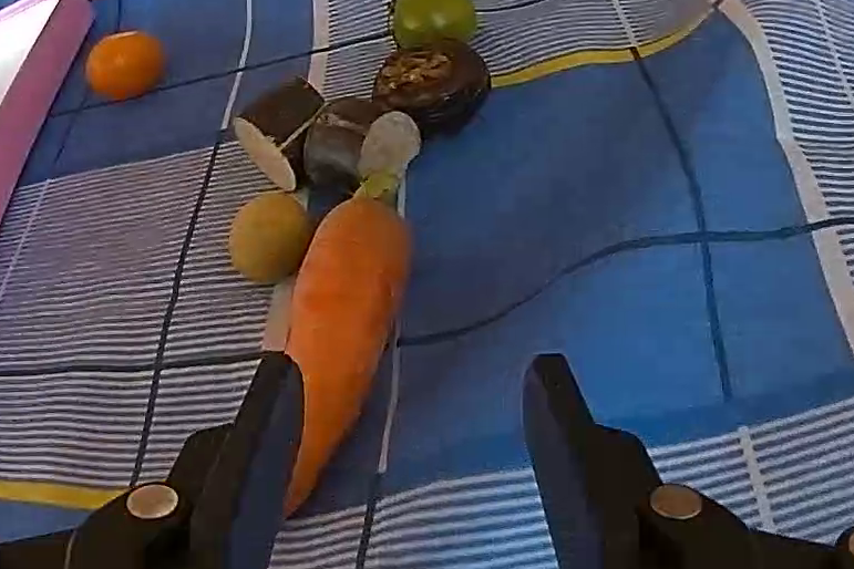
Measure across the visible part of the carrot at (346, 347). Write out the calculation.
Real size ≈ 2.5 cm
Edge pixels: (290, 329), (379, 358)
Apparent size = √((379 − 290)² + (358 − 329)²) = 94 px
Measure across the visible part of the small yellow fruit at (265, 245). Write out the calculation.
Real size ≈ 3.0 cm
Edge pixels: (250, 280), (287, 194)
Apparent size = √((287 − 250)² + (280 − 194)²) = 94 px
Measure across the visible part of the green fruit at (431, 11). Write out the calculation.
Real size ≈ 3.2 cm
Edge pixels: (393, 15), (474, 7)
Apparent size = √((474 − 393)² + (15 − 7)²) = 81 px
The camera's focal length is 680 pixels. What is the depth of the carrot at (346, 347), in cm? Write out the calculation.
Depth = focal length × real size ÷ apparent size = 680 × 2.5 ÷ 94 = 18.1 cm
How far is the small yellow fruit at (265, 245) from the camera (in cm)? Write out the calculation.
Depth = focal length × real size ÷ apparent size = 680 × 3.0 ÷ 94 = 21.7 cm
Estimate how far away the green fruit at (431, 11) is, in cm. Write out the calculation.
Depth = focal length × real size ÷ apparent size = 680 × 3.2 ÷ 81 = 26.9 cm
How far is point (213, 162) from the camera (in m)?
0.267
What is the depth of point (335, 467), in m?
0.165
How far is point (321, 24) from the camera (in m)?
0.311
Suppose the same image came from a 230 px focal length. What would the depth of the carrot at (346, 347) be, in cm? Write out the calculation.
Depth = focal length × real size ÷ apparent size = 230 × 2.5 ÷ 94 = 6.1 cm
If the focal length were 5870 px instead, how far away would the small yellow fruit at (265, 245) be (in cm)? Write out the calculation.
Depth = focal length × real size ÷ apparent size = 5870 × 3.0 ÷ 94 = 187.3 cm
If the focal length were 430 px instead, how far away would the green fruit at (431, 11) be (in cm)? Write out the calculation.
Depth = focal length × real size ÷ apparent size = 430 × 3.2 ÷ 81 = 17.0 cm
